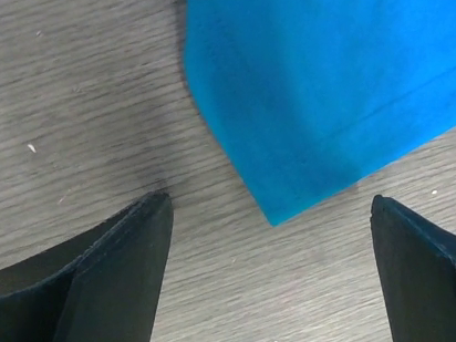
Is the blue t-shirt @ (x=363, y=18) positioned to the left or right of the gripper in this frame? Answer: right
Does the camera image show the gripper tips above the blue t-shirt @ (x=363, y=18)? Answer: no
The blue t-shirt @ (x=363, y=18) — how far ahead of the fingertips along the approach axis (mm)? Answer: 37
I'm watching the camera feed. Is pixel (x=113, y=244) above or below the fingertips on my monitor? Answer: below
